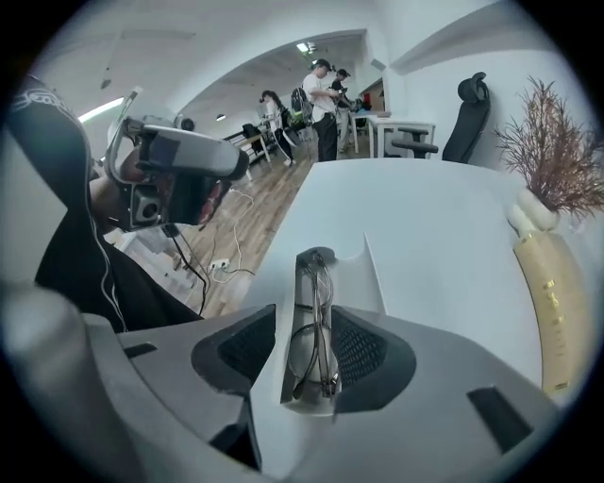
Q: closest to cam between the spot at pixel column 390, row 192 and the spot at pixel column 383, row 259?
A: The spot at pixel column 383, row 259.
Q: Estimate the extra distance from the camera to the spot at pixel column 248, row 269 compared with the spot at pixel column 268, row 286.
A: Around 40.6 inches.
Q: Is the spot at pixel column 313, row 237 nearer to the camera than the spot at pixel column 199, row 261, or the other way round?
A: The spot at pixel column 313, row 237.
Q: Estimate depth: the spot at pixel column 312, row 194.
A: Around 12.3 inches.
Q: What's the as-the-crow-flies distance from the spot at pixel column 268, row 286 to the spot at pixel column 248, row 269?
A: Around 44.9 inches.
Q: Determine the distance from the spot at pixel column 390, row 192 to the spot at pixel column 312, row 194.
A: Around 6.5 inches.
Q: How far from the spot at pixel column 199, row 261 is the spot at pixel column 383, row 259?
A: Around 71.7 inches.
